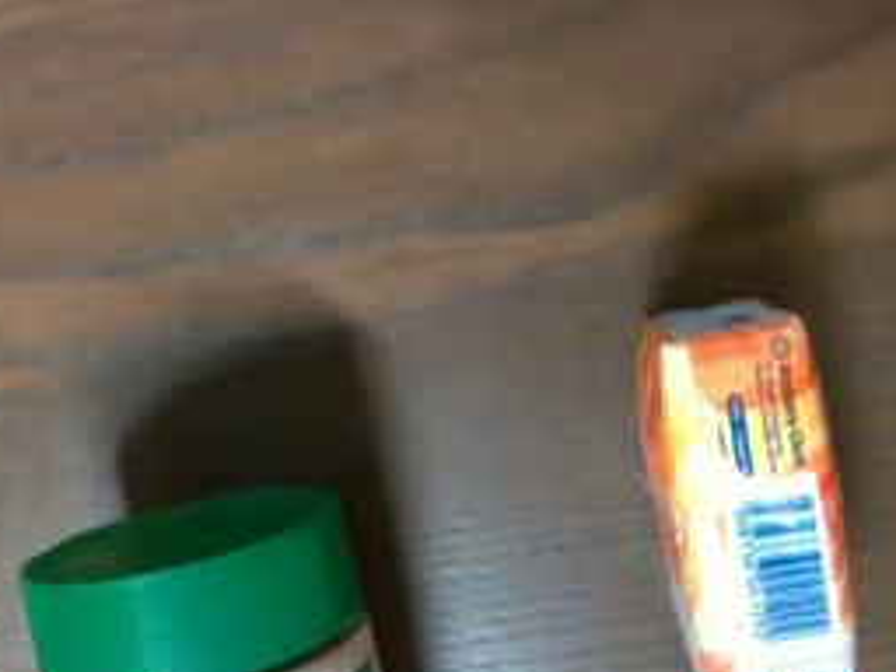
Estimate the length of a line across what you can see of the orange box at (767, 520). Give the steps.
Actual size ≈ 3.0 cm
Opposite edges: (663, 540), (842, 506)
Size in the image = √((842 − 663)² + (540 − 506)²) = 182 px
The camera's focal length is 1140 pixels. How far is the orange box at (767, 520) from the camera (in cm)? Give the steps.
Distance from the camera = focal length × actual size / size in the image = 1140 × 3.0 / 182 = 18.8 cm
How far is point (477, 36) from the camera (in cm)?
23.5
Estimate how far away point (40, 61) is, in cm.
24.9
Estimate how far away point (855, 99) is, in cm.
22.6
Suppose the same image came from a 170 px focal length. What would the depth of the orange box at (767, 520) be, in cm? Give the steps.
Distance from the camera = focal length × actual size / size in the image = 170 × 3.0 / 182 = 2.8 cm
